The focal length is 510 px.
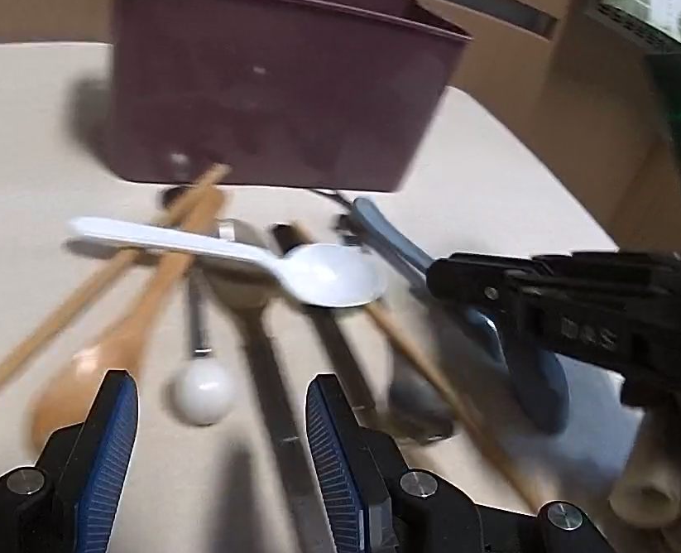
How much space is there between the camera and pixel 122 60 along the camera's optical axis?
0.19 meters

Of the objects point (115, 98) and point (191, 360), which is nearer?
point (191, 360)

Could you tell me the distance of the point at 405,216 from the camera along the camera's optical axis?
298 mm

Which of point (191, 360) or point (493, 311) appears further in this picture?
point (493, 311)

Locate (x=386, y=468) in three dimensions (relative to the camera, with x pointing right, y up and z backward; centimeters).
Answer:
(1.0, -3.5, -8.8)

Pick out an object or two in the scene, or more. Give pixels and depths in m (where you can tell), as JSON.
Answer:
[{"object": "white-ball-tipped utensil", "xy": [203, 392], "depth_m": 0.159}, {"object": "white plastic spoon", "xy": [333, 271], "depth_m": 0.230}, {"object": "wooden spoon", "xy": [84, 387]}, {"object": "purple bin", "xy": [284, 89], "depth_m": 0.230}, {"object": "chopstick", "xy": [19, 363], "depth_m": 0.148}]

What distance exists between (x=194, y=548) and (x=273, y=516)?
28mm

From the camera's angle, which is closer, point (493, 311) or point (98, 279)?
point (98, 279)

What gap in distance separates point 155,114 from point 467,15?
38.2 centimetres

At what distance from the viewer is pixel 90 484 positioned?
0.237ft

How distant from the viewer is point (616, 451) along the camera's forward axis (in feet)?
0.73

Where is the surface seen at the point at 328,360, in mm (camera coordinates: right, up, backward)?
(-4, -33, -201)

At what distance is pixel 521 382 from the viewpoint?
0.21 m

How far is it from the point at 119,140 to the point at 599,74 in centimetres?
64.4

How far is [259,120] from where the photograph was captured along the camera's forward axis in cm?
23.8

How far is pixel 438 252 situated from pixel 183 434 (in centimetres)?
17.6

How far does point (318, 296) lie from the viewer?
216 millimetres

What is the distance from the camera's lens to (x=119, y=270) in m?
0.19
